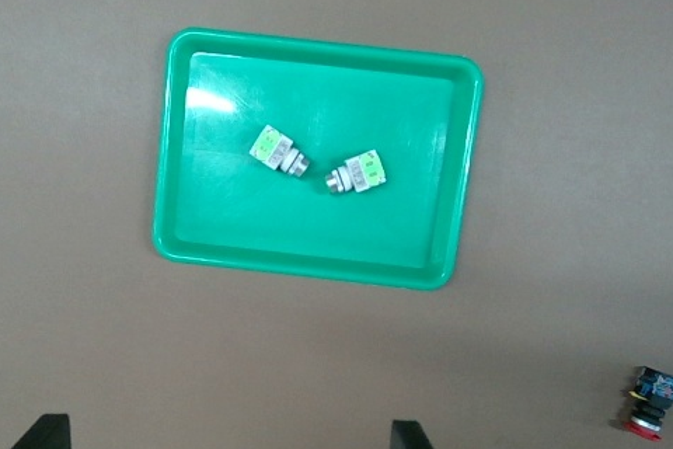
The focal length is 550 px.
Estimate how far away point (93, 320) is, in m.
0.651
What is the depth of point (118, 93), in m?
0.609
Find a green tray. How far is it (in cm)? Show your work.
Location: (347, 100)
Edges: (160, 143), (467, 175)
Apparent size = sqrt((467 - 160)^2 + (175 - 143)^2) = 309 px
Physical size ≈ 33.7 cm
Depth = focal length * physical size / apparent size = 550 * 33.7 / 309 = 60.0 cm
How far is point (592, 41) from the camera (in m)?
0.584
